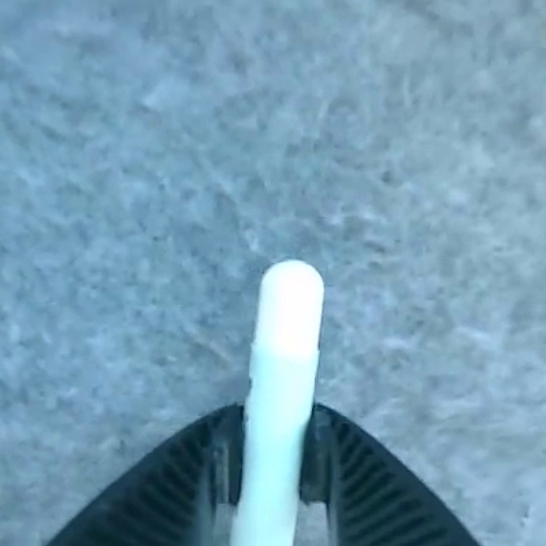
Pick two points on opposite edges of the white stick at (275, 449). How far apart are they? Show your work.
Real size ≈ 1.2 cm
Opposite edges: (245, 446), (302, 452)
Size in pixels = sqrt((302 - 245)^2 + (452 - 446)^2) = 57 px
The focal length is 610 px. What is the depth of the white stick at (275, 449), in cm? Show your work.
Distance from the camera = focal length * real size / size in pixels = 610 * 1.2 / 57 = 12.8 cm
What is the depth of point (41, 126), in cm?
13.0
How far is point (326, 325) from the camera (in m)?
0.135
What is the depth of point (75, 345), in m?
0.139
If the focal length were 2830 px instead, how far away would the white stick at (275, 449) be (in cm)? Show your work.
Distance from the camera = focal length * real size / size in pixels = 2830 * 1.2 / 57 = 59.6 cm
